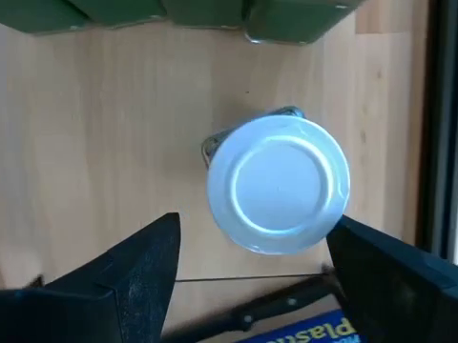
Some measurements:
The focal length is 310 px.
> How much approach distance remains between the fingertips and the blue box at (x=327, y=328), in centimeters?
9.7 centimeters more.
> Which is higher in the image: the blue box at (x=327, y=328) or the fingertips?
In the image, the fingertips appear higher than the blue box at (x=327, y=328).
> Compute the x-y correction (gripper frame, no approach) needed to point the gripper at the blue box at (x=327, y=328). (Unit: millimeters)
The alignment correction needed for the blue box at (x=327, y=328) in the gripper's frame is 73 millimeters to the right and 155 millimeters down.
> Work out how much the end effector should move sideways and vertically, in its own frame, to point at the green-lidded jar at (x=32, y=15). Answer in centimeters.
To center the green-lidded jar at (x=32, y=15) on the tool axis, the gripper moves 10.8 centimeters to the left and 7.5 centimeters up.
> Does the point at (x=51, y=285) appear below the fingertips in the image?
Yes.
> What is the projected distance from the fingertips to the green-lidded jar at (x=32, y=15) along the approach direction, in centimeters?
Close to 7.5 centimeters.
